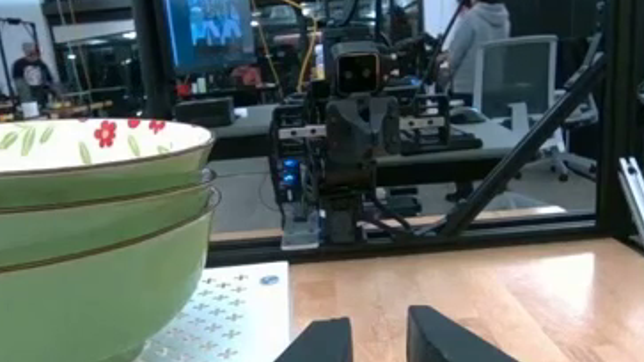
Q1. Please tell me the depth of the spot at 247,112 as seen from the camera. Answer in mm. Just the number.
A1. 1384

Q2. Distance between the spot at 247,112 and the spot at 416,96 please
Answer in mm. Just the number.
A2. 789

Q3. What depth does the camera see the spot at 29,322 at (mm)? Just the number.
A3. 160

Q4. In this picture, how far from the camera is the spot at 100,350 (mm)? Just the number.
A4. 173

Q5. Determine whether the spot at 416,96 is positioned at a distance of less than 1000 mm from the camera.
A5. yes

